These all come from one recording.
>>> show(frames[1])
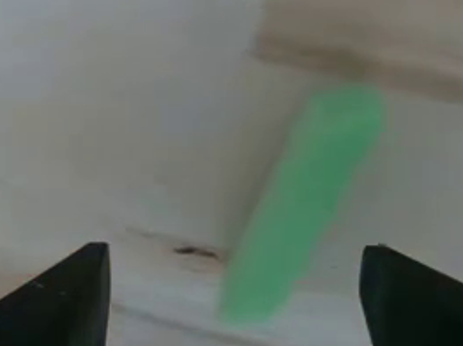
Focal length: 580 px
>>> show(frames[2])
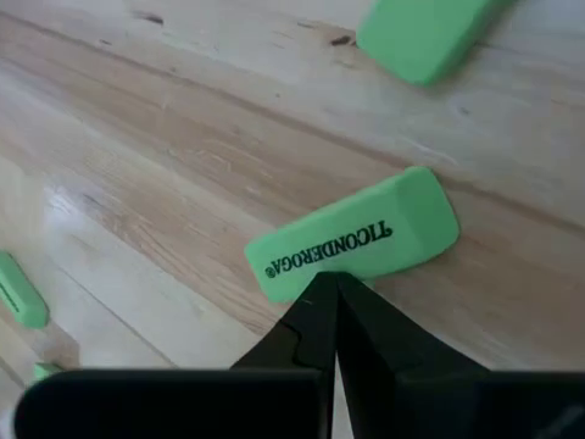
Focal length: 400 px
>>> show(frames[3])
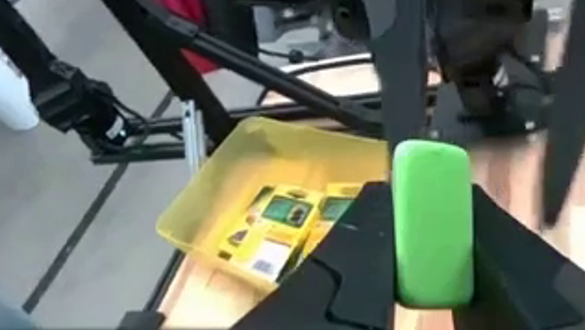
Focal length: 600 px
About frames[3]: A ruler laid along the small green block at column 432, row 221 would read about 2 cm.
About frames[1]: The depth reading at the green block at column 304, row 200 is 14 cm.
